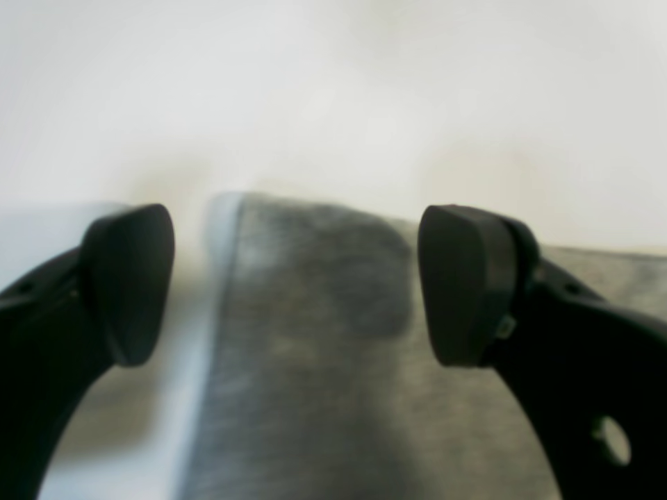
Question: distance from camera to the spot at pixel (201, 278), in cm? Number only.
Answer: 11.0

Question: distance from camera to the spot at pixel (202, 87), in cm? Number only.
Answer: 13.0

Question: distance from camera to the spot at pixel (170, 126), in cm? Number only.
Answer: 12.2

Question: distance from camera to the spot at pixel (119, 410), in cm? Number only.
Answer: 9.4

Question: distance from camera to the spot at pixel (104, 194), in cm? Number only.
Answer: 11.0

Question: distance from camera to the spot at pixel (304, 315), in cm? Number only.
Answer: 11.4

